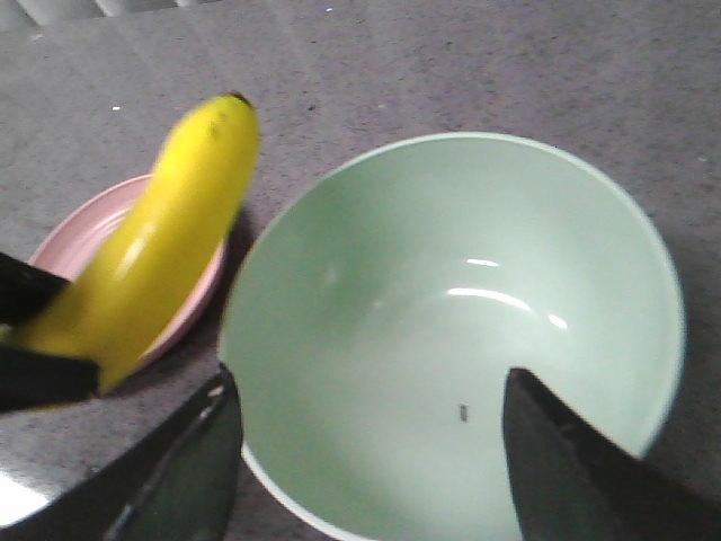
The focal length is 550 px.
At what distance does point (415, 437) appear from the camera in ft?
0.95

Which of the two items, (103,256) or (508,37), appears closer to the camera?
(103,256)

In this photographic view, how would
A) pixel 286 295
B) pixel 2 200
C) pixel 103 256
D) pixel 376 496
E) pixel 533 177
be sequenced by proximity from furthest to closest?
pixel 2 200 > pixel 286 295 > pixel 533 177 > pixel 376 496 > pixel 103 256

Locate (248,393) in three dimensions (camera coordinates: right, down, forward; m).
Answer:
(-0.054, 0.062, 0.255)

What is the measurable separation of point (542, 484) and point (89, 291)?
0.641 ft

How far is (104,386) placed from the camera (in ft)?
0.76

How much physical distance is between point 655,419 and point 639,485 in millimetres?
126

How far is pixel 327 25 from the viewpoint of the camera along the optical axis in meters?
0.59

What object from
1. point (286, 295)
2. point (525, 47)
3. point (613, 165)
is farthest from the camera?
point (525, 47)

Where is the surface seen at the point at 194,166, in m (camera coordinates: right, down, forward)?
(-0.073, -0.039, 0.235)

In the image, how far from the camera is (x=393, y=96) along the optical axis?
482 mm

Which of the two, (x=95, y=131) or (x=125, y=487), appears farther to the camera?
(x=95, y=131)

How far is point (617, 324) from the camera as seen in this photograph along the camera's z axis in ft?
0.81

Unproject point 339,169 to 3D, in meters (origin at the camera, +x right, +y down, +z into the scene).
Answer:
(-0.014, -0.049, 0.302)

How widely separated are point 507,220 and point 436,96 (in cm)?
19.7

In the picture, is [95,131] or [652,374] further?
[95,131]

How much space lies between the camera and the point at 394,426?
29.7cm

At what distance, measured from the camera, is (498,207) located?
30.1 cm

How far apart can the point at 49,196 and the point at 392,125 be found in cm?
38.2

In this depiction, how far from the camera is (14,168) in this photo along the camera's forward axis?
0.66 metres

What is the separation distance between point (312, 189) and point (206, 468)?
22.3cm

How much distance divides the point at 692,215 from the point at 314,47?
40.1 centimetres

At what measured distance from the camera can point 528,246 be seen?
0.30 meters
